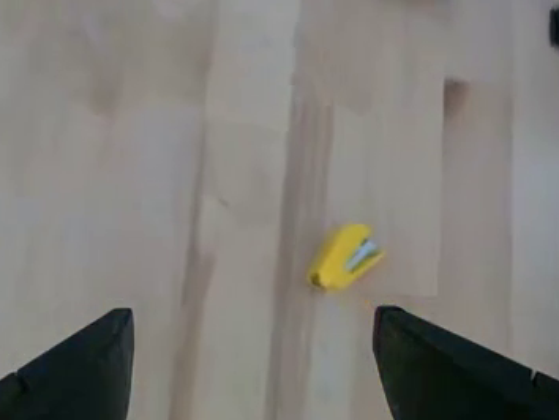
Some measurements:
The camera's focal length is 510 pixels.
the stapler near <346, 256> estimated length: 4.0 centimetres
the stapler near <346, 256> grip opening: 2.5 centimetres
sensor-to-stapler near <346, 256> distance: 25.8 centimetres
